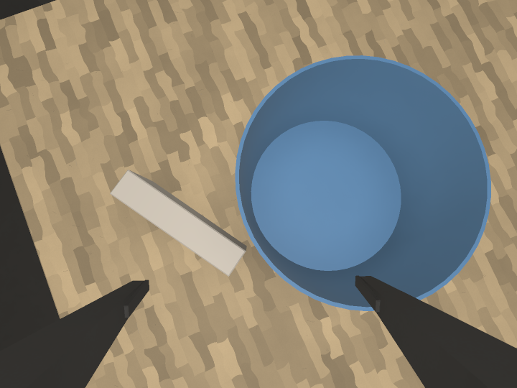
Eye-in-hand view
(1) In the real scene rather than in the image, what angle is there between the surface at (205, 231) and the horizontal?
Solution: 0 degrees.
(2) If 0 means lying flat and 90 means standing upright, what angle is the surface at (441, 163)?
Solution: 86 degrees.
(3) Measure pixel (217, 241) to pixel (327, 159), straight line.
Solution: 0.125 metres.
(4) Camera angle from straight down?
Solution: 7 degrees.
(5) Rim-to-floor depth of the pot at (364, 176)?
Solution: 0.085 metres.
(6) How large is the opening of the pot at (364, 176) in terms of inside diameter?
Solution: 0.148 metres.
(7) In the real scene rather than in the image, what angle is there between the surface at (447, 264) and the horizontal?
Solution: 89 degrees.
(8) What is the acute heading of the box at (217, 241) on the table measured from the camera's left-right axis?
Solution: 34 degrees.
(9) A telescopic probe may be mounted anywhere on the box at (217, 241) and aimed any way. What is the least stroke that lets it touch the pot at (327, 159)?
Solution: 0.009 metres.
